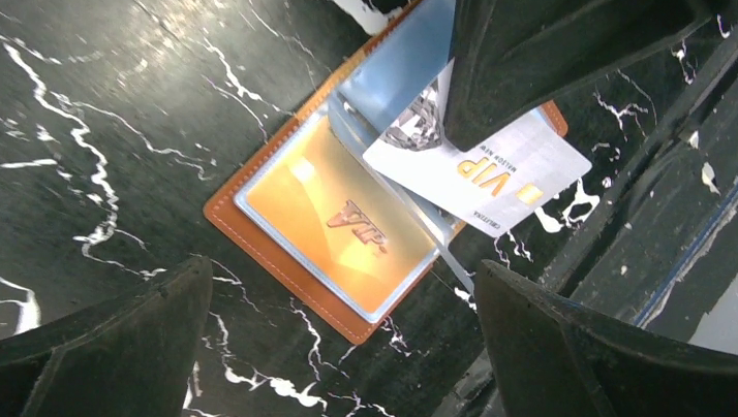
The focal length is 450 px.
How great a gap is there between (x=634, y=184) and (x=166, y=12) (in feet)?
0.928

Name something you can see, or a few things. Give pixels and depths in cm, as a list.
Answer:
- orange-gold credit card [341,222]: 21.6 cm
- whitish credit card [496,175]: 18.8 cm

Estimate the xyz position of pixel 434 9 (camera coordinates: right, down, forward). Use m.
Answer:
(0.024, -0.074, 0.168)

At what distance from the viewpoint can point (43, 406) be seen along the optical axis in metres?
0.066

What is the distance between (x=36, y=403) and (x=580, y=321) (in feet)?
0.320

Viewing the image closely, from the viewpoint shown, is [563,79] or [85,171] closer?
[563,79]

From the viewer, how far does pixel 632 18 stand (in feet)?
0.446

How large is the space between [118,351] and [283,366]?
0.141m

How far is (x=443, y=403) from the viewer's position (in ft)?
0.871

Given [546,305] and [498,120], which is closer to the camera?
[546,305]

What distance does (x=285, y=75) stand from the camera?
194mm

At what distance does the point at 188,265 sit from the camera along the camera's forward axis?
0.131 meters

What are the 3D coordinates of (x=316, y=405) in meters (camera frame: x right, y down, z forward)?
(-0.027, 0.103, 0.231)

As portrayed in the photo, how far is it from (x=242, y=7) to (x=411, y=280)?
5.99 inches

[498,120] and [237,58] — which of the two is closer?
[498,120]

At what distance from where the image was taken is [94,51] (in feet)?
0.540

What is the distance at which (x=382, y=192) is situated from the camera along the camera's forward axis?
0.221m

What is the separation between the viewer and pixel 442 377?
0.851 ft
